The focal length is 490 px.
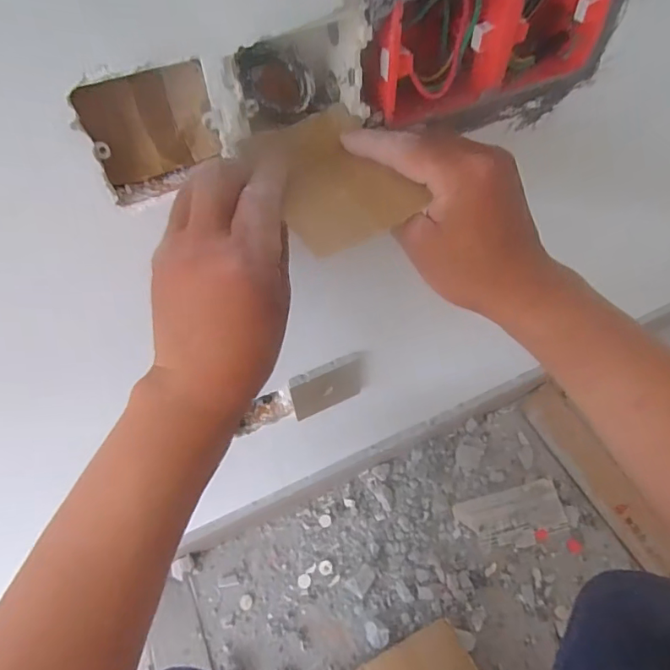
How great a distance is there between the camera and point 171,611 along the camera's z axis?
27.52 inches

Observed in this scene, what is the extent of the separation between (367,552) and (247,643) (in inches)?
8.25

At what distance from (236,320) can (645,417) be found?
216 millimetres

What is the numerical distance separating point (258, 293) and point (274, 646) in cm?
63.8

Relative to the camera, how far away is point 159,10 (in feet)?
2.52

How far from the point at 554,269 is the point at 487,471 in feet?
1.97

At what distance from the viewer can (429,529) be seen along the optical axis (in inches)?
29.79

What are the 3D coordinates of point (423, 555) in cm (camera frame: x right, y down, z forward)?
(13.3, 33.2, 73.6)

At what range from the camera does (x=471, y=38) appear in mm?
316

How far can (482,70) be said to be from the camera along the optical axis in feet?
1.08

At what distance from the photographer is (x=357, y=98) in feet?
0.99

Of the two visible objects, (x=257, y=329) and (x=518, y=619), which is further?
(x=518, y=619)

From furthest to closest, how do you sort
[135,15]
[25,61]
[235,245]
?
[135,15], [25,61], [235,245]

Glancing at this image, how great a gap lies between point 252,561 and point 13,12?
834mm

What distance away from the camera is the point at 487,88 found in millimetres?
335

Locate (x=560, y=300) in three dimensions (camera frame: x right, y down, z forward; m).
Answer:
(0.126, -0.019, 0.272)

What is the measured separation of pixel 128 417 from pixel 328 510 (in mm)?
585

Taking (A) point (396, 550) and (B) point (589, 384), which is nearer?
(B) point (589, 384)

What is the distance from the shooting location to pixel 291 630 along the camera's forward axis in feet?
2.28

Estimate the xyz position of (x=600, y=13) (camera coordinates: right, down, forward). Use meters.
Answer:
(0.179, -0.217, 0.330)

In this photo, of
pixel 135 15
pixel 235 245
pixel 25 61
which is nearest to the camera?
pixel 235 245

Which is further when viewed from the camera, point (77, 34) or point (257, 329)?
point (77, 34)

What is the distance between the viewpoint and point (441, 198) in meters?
0.26
